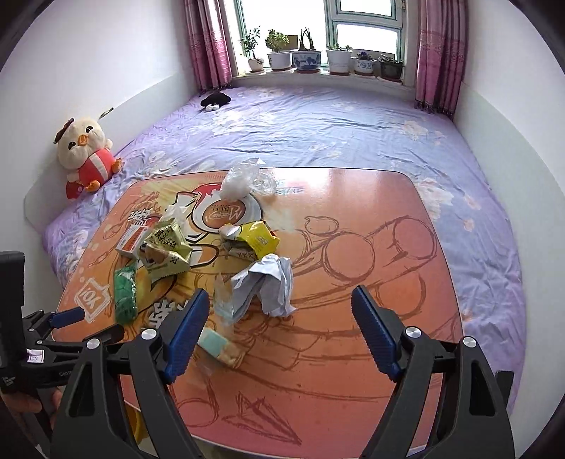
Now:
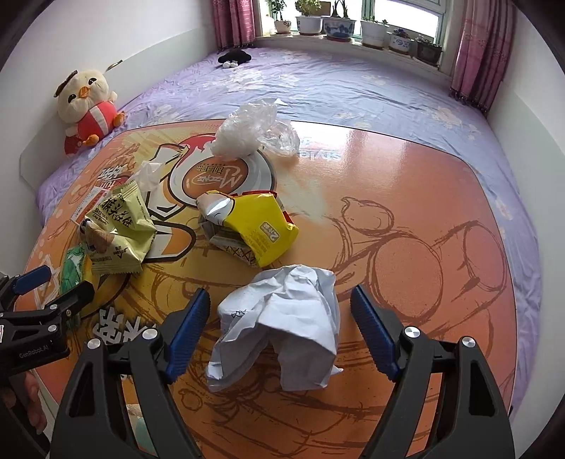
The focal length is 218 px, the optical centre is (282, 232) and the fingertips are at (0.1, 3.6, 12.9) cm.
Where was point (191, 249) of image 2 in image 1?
[217, 257]
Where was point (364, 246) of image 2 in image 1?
[319, 243]
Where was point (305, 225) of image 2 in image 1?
[282, 235]
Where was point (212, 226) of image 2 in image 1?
[229, 242]
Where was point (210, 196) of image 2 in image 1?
[227, 226]
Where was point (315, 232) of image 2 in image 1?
[289, 238]
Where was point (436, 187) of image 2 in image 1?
[374, 198]
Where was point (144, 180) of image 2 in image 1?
[177, 218]
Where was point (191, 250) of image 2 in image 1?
[217, 258]
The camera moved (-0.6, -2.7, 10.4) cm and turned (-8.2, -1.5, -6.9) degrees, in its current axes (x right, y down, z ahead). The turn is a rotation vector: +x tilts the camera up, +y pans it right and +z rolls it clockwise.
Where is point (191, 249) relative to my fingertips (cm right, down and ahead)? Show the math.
In image 1: (217, 257)
Lens distortion: small
Corrected for the turn = (217, 257) rotated by (8.2, 1.5, 6.9) degrees = (223, 218)
Shift in x = 223 − 191 = 32 px
Pixels from centre = 223 − 282 = -59 px
Depth = (focal length × move right − pixels from centre × move ahead) ÷ shift = (218 × (-0.6) − (-59) × 10.4) ÷ 32 = (-130.8 − (-613.6)) ÷ 32 = 482.8 ÷ 32 = 15.1 cm
Right of the camera ≈ -6.7 cm
Down from the camera ≈ 1.3 cm
Offset = (right, down, depth) − fingertips = (-6.7, 1.3, 15.1) − (0.1, 3.6, 12.9) = (-6.8, -2.3, 2.2) cm
Would closing now pinch that exact spot? no
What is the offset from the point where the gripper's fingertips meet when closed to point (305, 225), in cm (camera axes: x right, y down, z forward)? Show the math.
In image 1: (282, 235)
Lens distortion: small
Corrected for the turn = (282, 235) rotated by (8.2, 1.5, 6.9) degrees = (289, 204)
Shift in y = 204 − 225 = -21 px
Pixels from centre = 204 − 232 = -28 px
Depth = (focal length × move down − pixels from centre × move ahead) ÷ shift = (218 × (-2.7) − (-28) × 10.4) ÷ (-21) = (-588.6 − (-291.2)) ÷ (-21) = -297.4 ÷ (-21) = 14.2 cm
Right of the camera = (x − centre x) × depth ÷ focal length = (305 − 282) × 14.2 ÷ 218 = 1.5 cm
Down from the camera = (y − centre y) × depth ÷ focal length = (225 − 232) × 14.2 ÷ 218 = -0.5 cm
Offset = (right, down, depth) − fingertips = (1.5, -0.5, 14.2) − (0.1, 3.6, 12.9) = (1.4, -4.1, 1.3) cm
Would closing now pinch that exact spot? no
